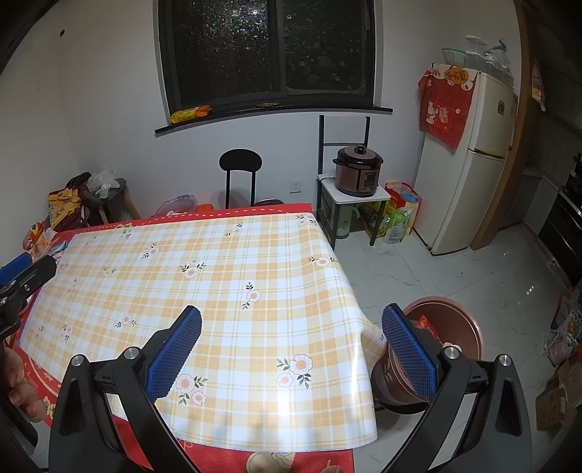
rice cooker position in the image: (357, 171)
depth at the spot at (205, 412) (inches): 10.8
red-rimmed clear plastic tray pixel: Not in the image.
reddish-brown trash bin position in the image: (458, 327)
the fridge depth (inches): 37.0
